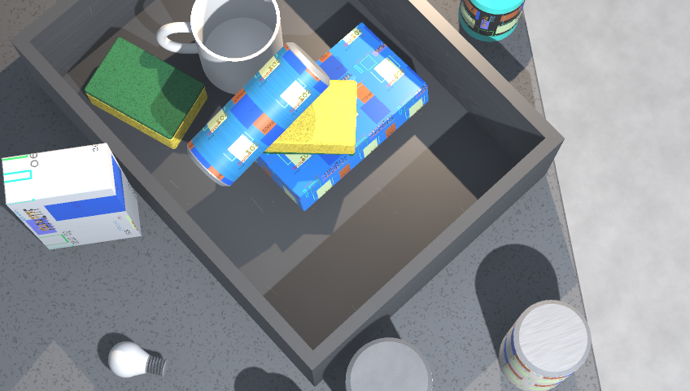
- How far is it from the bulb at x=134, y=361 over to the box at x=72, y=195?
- Straight line: 0.6ft.
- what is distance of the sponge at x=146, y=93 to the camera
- The depth is 4.3ft.
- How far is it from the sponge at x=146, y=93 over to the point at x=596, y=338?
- Approximately 3.4ft.
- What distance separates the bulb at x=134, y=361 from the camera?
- Close to 4.2ft.
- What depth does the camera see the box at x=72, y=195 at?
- 3.8ft or so.
